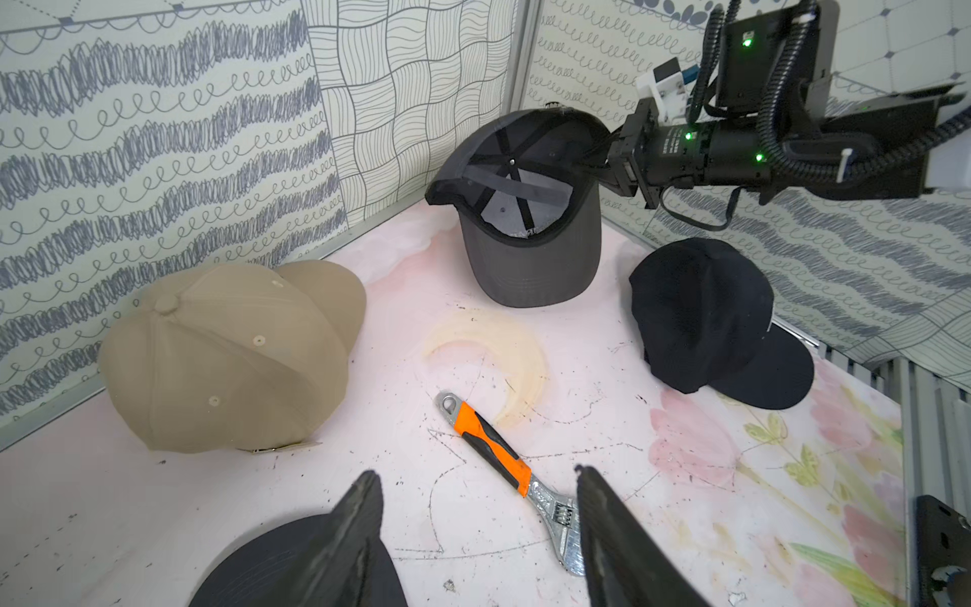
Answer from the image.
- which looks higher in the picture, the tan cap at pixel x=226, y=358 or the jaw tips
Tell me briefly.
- The tan cap at pixel x=226, y=358 is higher in the picture.
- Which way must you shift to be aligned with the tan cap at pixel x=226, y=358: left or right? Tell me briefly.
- My answer: left.
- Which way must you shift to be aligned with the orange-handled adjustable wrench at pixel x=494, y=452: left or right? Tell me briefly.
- My answer: right.
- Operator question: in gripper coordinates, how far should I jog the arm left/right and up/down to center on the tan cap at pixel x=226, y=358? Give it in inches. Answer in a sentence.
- The alignment correction needed for the tan cap at pixel x=226, y=358 in the gripper frame is 8.1 in to the left and 3.1 in down.
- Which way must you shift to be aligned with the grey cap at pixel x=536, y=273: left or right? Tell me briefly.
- My answer: right.
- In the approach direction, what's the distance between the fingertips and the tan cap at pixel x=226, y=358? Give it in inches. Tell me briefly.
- Something like 6.4 in.
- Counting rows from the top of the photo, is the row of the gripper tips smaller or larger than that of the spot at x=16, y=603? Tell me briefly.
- The row number is smaller for the gripper tips.
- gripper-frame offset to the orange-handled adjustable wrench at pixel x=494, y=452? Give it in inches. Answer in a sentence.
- Move 0.6 in to the right, 7.8 in down and 6.9 in forward.
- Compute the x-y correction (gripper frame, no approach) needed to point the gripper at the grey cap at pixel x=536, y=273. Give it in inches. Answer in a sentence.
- To center the grey cap at pixel x=536, y=273 on the tool axis, the gripper moves 2.9 in to the right and 3.3 in down.
